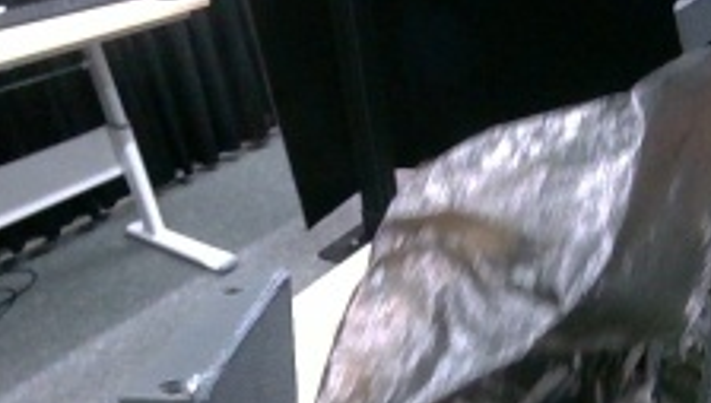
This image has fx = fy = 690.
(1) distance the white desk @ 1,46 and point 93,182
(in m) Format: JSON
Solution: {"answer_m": 0.67}
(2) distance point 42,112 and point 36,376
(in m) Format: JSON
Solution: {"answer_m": 0.86}
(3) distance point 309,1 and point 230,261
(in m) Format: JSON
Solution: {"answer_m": 0.79}
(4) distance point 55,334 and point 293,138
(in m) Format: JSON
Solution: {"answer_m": 0.84}
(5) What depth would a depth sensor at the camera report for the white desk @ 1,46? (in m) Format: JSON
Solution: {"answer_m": 1.59}
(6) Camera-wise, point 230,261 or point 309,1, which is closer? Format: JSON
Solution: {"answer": "point 309,1"}
